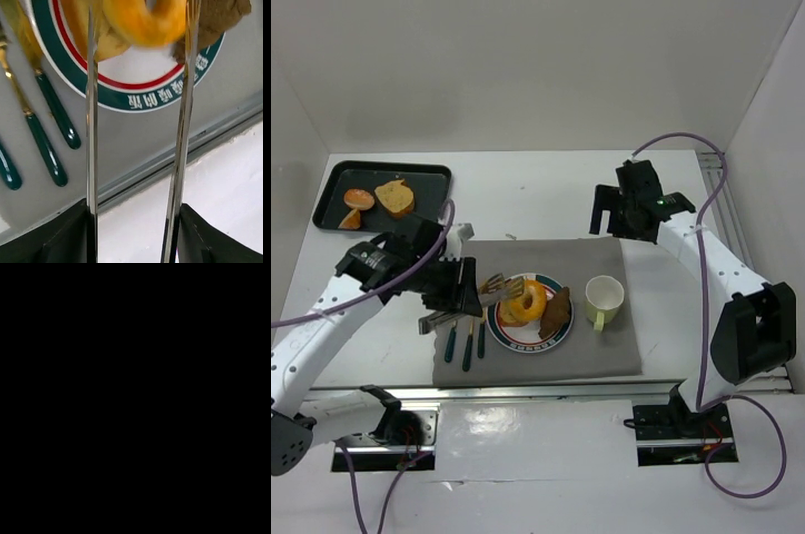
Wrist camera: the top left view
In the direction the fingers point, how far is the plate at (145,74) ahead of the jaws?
0.188 metres
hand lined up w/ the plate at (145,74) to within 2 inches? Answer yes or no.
Yes
